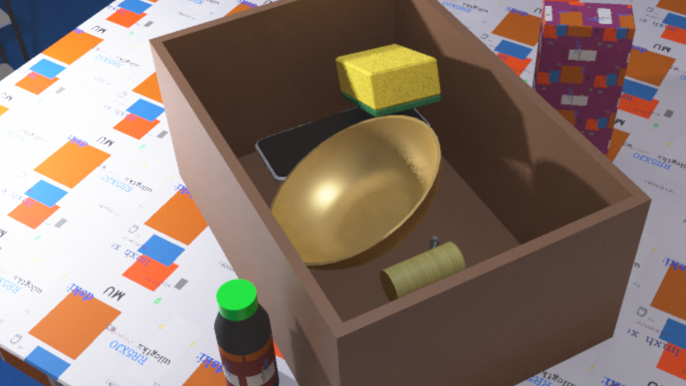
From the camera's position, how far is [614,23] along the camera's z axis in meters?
0.815

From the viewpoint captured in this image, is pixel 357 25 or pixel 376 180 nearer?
pixel 376 180

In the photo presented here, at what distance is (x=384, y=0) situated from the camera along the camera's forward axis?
922mm

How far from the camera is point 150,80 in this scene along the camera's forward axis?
1.072m

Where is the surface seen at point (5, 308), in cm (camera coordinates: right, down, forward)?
(-30.6, 10.5, 83.8)

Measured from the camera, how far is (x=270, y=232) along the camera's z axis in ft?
2.164

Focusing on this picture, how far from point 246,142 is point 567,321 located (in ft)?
1.293

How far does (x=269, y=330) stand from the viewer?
0.711 m

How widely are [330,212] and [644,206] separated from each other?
27.1 cm

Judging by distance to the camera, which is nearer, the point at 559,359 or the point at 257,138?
the point at 559,359

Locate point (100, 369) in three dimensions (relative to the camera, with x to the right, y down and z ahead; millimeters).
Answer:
(-208, 151, 786)

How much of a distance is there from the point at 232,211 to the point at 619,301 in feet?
1.080

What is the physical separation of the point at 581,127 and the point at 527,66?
0.622 feet

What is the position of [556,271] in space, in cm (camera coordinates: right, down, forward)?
(15.7, 5.7, 66.8)

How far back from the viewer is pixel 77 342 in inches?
31.78

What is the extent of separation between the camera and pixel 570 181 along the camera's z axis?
744mm

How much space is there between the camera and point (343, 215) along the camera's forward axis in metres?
0.798

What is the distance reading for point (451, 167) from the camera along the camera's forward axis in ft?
3.093

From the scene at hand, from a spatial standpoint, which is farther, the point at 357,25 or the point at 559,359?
the point at 357,25

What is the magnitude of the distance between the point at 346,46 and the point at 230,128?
14.6cm

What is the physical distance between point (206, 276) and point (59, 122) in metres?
0.295
